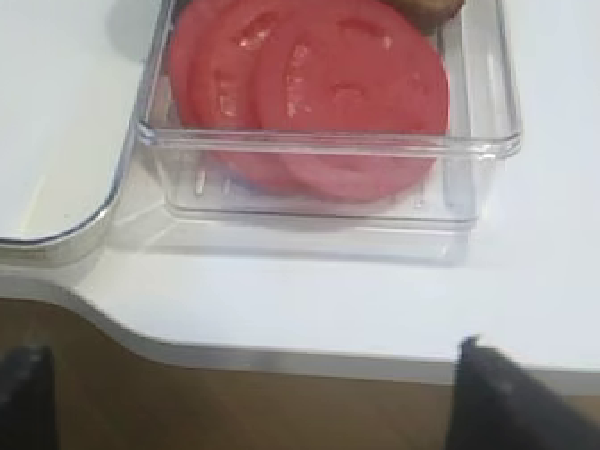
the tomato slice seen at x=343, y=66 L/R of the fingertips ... Right
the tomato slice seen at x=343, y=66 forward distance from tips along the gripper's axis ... 9.1 inches
